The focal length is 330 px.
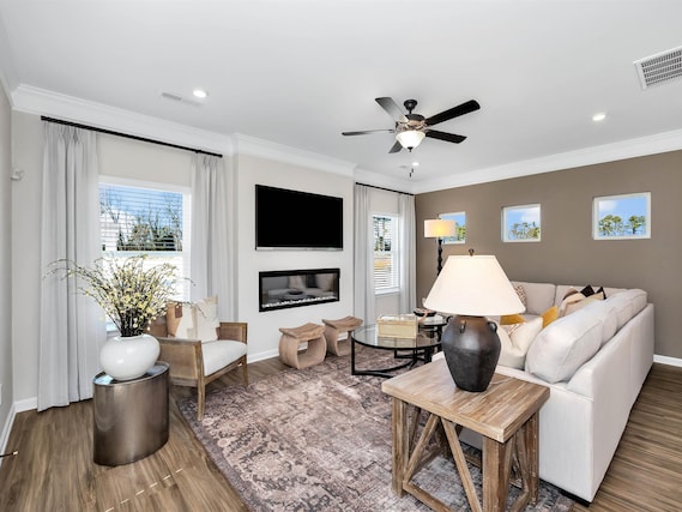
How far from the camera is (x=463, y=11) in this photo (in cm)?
192

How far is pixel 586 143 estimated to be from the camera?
412 cm

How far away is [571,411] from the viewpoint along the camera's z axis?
1677 mm

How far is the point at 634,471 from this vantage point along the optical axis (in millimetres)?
1956

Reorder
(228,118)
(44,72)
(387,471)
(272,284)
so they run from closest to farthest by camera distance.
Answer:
(387,471) < (44,72) < (228,118) < (272,284)

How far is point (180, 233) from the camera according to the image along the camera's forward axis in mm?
3793

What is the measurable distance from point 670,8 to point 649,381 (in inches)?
134

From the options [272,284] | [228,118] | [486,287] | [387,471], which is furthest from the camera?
[272,284]

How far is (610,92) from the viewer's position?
2834mm

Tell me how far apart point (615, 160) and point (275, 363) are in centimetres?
510

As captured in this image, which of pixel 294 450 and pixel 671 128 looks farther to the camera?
pixel 671 128

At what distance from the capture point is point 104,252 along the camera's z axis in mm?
3309

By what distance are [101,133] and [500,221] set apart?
17.6ft

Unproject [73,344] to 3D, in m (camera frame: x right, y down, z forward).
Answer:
(-2.38, 0.79, 3.06)

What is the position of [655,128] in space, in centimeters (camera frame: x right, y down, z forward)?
(359, -145, 361)

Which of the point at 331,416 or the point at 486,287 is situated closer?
the point at 486,287

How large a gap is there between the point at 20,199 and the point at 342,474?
11.2ft

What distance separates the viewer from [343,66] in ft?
8.23

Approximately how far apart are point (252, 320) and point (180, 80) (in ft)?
8.77

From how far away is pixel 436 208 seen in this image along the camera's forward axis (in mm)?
6192

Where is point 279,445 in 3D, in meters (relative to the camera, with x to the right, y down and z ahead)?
(-0.43, 1.33, 2.34)

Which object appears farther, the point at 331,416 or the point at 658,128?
the point at 658,128

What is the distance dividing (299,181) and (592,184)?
13.2 feet
